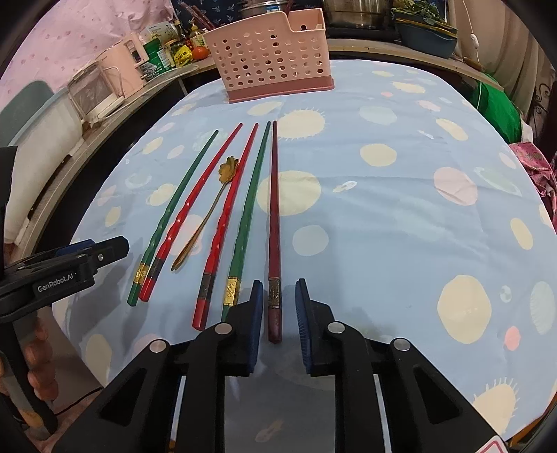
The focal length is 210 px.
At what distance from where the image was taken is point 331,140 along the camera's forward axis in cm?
19.9

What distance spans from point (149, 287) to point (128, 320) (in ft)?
0.12

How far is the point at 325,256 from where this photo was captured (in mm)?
137

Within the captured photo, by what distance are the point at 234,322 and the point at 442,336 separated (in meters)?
0.12

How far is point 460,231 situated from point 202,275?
0.630 ft

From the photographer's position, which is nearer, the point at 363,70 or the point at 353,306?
the point at 353,306

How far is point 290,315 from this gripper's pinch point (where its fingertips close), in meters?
0.01

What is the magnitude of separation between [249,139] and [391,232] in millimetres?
180

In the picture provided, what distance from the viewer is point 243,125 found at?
255 millimetres

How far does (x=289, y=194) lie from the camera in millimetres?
171

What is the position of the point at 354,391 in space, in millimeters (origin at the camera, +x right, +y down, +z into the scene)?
(21, 45, 47)

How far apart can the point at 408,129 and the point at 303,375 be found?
0.25m

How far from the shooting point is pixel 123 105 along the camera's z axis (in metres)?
0.44

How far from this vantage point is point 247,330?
79mm

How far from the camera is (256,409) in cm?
9.3

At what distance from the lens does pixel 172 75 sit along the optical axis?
0.46 metres

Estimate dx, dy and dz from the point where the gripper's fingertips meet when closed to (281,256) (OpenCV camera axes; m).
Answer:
(0.000, -0.021, 0.014)

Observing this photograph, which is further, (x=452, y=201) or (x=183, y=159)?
(x=183, y=159)

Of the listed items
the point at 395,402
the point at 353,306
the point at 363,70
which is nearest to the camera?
the point at 395,402

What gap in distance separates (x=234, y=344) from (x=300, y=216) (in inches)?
4.20

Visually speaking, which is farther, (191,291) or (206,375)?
(191,291)

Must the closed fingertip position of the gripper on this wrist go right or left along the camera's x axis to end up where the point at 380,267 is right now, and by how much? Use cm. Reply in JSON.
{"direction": "right", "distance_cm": 6.2}

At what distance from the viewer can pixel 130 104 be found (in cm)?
37.6

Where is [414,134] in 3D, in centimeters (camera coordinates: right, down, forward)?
(14.5, -10.7, 18.1)

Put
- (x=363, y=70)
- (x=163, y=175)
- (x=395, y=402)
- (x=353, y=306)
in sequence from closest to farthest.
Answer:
(x=395, y=402) → (x=353, y=306) → (x=163, y=175) → (x=363, y=70)

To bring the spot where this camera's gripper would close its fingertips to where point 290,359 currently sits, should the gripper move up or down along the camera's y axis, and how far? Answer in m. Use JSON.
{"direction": "down", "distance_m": 0.034}

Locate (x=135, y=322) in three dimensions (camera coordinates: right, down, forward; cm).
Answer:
(-11.9, 7.3, 13.7)
